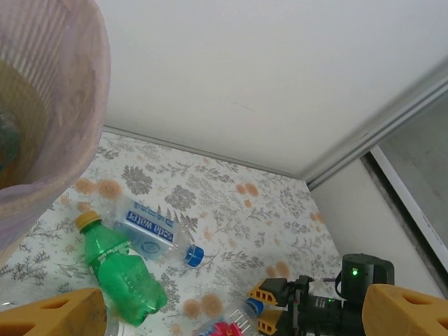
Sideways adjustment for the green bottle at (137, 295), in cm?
Left: 11.6 cm
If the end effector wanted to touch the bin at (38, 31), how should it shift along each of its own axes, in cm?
Left: 15.7 cm, then up: 6.9 cm, then forward: 21.7 cm
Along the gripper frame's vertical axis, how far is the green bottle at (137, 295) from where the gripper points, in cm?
Down: 22.8 cm
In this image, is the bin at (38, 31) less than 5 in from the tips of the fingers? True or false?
False
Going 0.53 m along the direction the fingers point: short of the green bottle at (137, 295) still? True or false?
False
